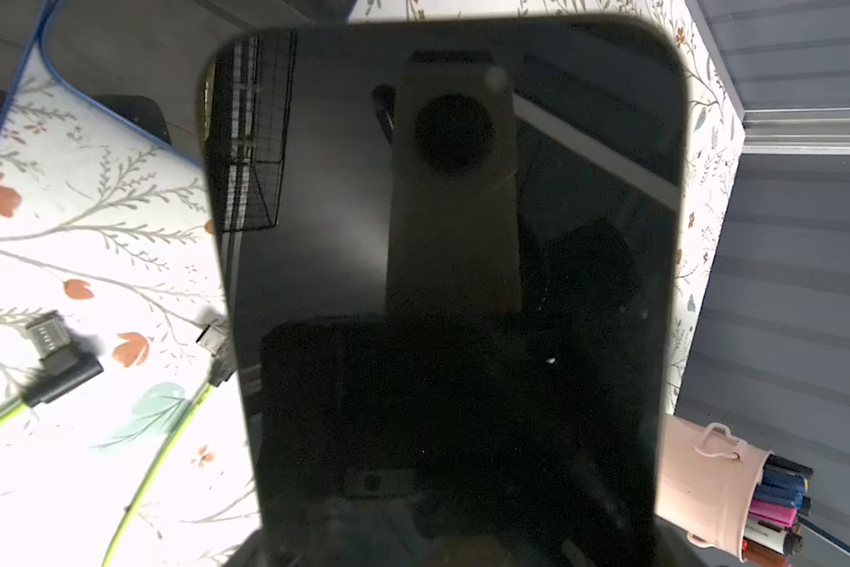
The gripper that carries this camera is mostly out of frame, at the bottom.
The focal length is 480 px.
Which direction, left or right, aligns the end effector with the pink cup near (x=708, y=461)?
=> Right.
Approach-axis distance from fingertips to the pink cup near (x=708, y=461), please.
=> Approximately 245 mm.
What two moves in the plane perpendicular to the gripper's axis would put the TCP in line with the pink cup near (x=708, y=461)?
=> 220 mm to the right, 236 mm down.
